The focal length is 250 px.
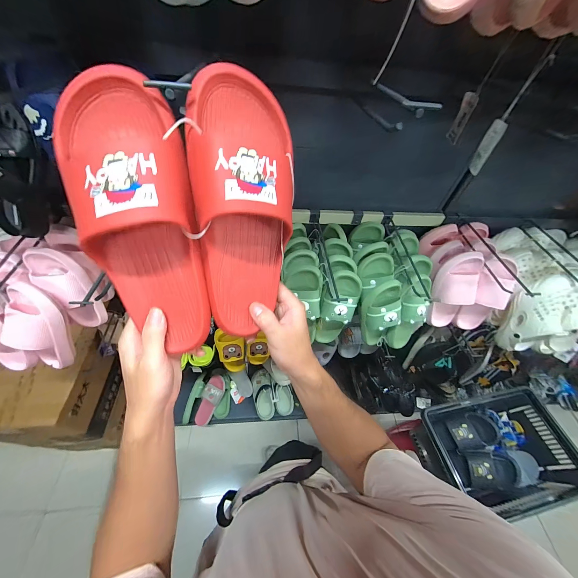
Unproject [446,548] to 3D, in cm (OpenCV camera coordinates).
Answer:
(14.0, 23.1, 21.9)

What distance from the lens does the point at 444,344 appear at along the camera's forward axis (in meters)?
1.023

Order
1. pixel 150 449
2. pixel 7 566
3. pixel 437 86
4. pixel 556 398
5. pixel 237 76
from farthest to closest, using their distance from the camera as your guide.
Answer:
1. pixel 556 398
2. pixel 7 566
3. pixel 437 86
4. pixel 150 449
5. pixel 237 76

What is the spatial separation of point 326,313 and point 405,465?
0.381 meters

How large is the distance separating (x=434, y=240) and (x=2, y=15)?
1.145 m

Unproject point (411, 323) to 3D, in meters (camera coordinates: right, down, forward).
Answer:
(0.351, 0.098, 0.706)

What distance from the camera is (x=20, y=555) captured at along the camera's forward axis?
1.181m

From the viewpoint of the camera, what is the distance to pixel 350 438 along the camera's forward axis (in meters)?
0.377

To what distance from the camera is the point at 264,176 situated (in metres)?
0.232

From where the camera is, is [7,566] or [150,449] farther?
[7,566]

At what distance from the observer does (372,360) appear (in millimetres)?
1420

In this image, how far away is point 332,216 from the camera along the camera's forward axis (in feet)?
2.616

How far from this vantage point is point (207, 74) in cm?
22.5

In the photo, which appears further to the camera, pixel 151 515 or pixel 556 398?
pixel 556 398

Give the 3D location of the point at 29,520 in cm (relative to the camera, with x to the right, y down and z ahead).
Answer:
(-127.8, 114.3, 121.5)

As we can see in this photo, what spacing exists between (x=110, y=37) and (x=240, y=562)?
0.902 meters

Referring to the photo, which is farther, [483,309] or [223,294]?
[483,309]

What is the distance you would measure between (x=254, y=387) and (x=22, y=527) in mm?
1275

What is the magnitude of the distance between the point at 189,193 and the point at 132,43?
55.2cm

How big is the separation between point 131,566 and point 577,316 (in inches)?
47.04

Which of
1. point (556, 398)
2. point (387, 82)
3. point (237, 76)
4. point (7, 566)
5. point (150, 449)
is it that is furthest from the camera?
point (556, 398)

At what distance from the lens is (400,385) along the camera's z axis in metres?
1.498

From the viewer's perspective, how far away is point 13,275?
1.927 feet
